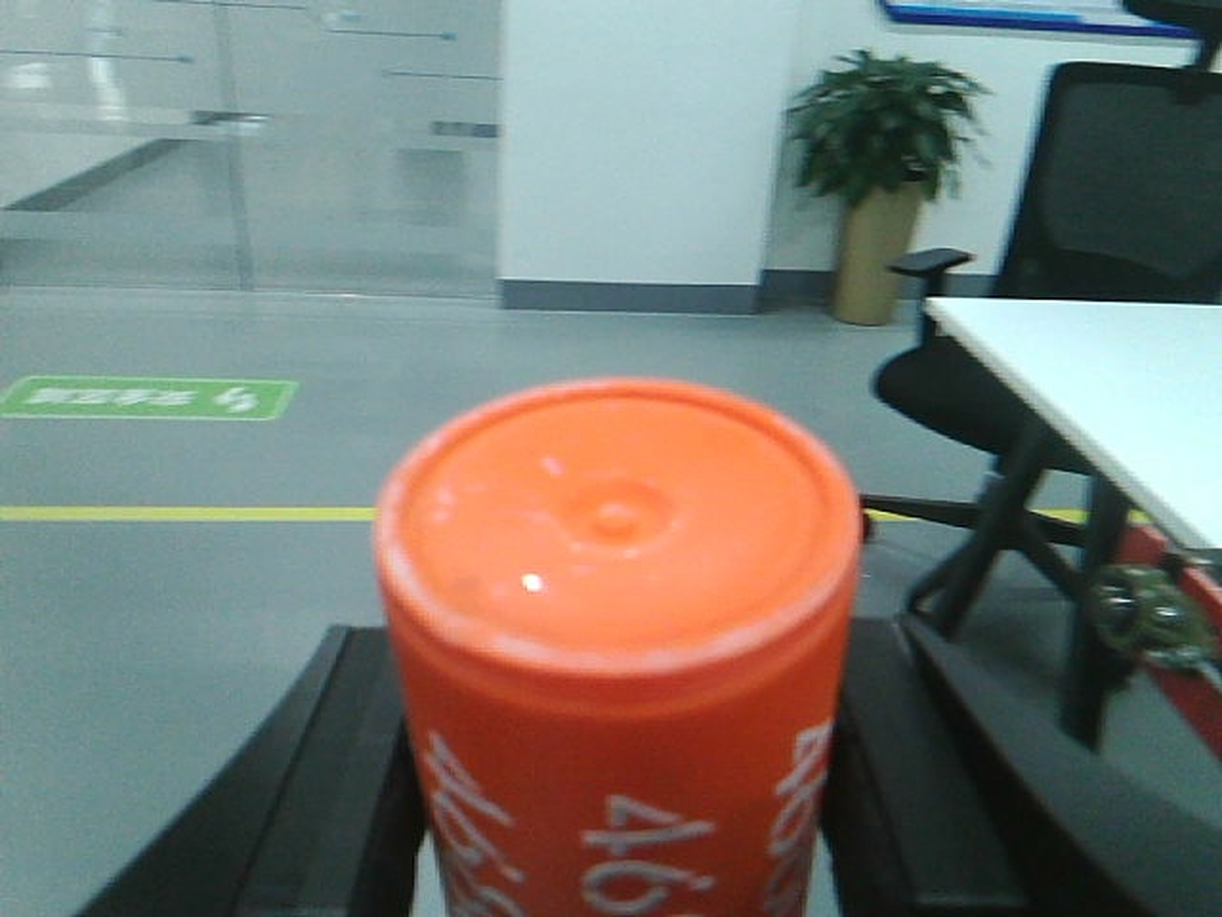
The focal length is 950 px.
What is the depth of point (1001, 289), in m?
2.036
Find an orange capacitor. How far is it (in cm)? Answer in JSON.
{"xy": [621, 652], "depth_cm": 7.3}
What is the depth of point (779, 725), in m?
0.080
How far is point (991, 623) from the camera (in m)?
1.883
